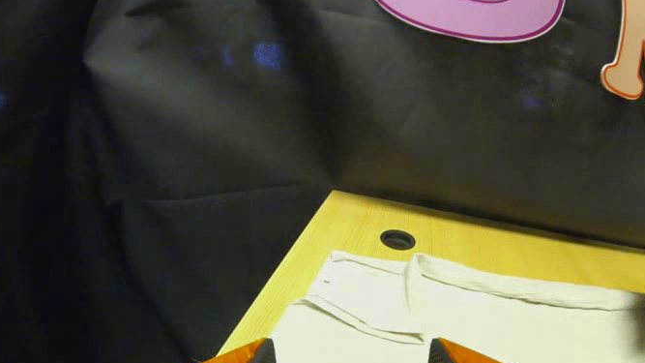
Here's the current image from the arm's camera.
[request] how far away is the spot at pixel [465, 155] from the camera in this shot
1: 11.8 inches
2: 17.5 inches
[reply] 2
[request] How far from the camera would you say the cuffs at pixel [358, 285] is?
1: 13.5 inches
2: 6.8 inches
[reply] 1
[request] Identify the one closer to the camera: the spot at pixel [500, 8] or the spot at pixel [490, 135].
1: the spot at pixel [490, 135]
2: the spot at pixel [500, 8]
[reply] 2
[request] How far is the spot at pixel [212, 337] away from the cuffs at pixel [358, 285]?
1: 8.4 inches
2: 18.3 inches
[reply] 2
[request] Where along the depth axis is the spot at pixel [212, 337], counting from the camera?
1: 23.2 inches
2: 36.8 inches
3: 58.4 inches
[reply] 1
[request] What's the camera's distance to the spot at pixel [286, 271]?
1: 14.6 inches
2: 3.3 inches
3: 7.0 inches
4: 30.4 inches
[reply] 1
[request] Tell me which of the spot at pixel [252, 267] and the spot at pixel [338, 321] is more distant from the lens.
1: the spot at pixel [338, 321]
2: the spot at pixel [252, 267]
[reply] 2
